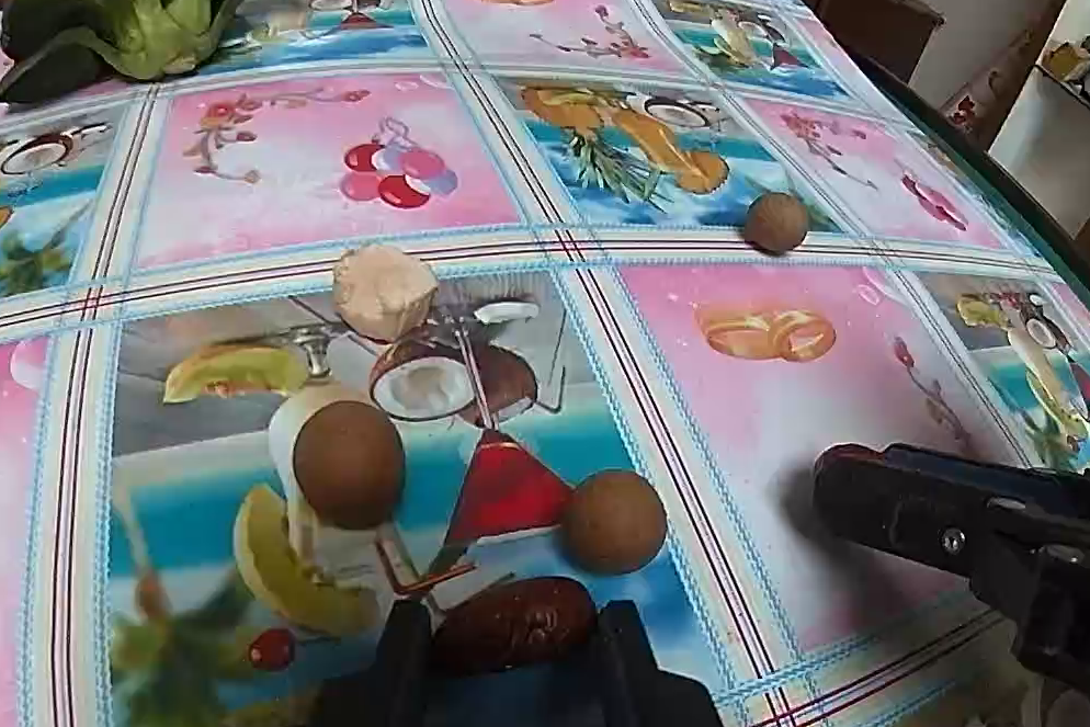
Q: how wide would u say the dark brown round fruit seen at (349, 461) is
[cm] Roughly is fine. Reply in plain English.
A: Measured across, the dark brown round fruit seen at (349, 461) comes to 2 centimetres.
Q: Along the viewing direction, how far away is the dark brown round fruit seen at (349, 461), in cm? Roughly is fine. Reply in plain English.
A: Seen from the camera, the dark brown round fruit seen at (349, 461) lies at a depth of 13 centimetres.
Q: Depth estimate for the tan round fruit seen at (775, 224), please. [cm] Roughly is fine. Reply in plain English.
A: The tan round fruit seen at (775, 224) sits 21 centimetres from the camera.
